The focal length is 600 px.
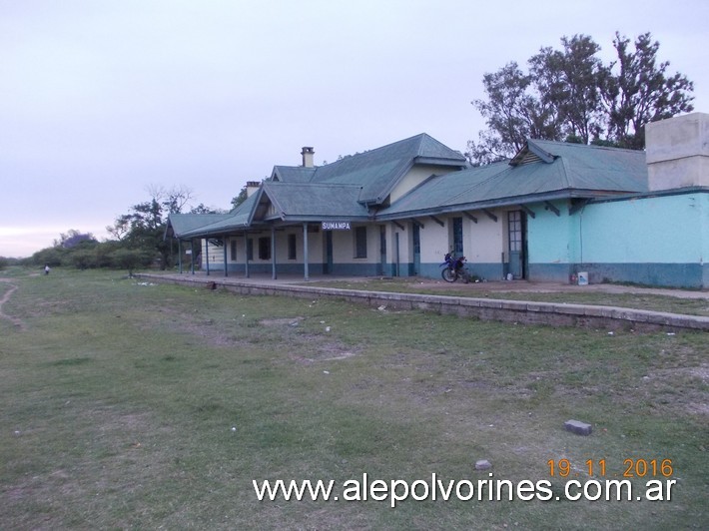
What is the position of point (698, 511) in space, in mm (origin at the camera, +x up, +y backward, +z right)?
(-1546, -3777, 2161)

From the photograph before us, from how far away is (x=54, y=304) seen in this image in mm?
20938

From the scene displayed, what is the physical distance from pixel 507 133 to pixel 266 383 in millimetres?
36192

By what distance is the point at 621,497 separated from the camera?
4051mm

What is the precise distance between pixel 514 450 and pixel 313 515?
183cm

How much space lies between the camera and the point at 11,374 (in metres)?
8.69

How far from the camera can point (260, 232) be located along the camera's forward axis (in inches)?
1312

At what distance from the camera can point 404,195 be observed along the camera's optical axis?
84.1 ft

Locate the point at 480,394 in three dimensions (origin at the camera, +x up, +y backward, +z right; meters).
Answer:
(-1.42, -6.62, 1.39)

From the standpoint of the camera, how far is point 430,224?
2306 cm

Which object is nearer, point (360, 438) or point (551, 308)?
point (360, 438)

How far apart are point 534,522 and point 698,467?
5.08 feet

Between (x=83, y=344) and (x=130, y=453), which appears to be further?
(x=83, y=344)

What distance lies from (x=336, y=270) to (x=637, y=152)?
45.4 ft

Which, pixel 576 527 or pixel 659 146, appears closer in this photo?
pixel 576 527

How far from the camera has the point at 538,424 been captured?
550 cm

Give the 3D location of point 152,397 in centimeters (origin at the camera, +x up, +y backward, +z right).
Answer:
(-155, -706, -237)

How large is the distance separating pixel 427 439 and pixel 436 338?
16.7 ft

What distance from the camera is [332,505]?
4074mm

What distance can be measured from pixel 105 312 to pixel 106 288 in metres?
12.0

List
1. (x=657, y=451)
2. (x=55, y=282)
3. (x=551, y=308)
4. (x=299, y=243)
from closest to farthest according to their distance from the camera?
(x=657, y=451), (x=551, y=308), (x=299, y=243), (x=55, y=282)

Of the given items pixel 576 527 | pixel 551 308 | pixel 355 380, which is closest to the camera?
pixel 576 527

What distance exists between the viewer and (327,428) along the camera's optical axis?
5.63 meters
